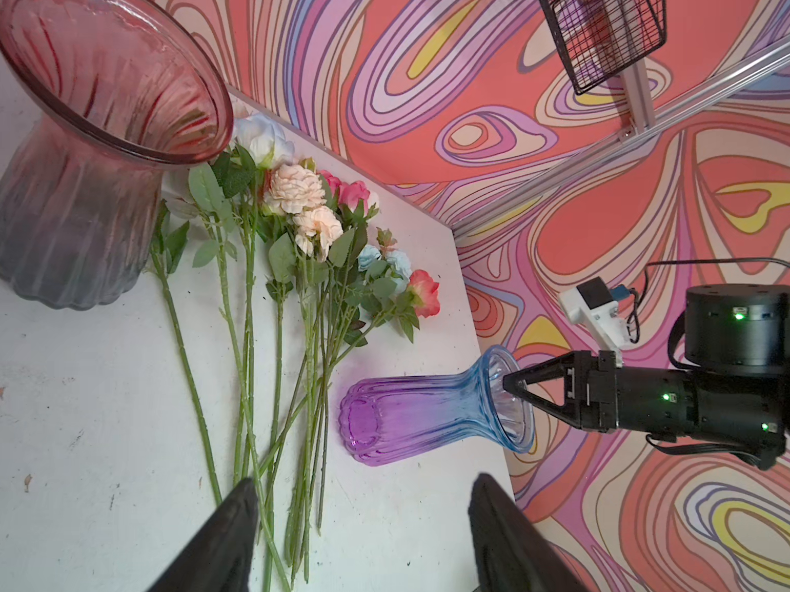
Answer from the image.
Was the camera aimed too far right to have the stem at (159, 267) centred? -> yes
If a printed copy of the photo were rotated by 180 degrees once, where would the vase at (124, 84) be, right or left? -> right
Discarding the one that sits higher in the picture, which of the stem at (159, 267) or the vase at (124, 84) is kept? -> the stem
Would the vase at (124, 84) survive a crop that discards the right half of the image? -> yes
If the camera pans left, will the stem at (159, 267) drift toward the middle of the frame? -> yes
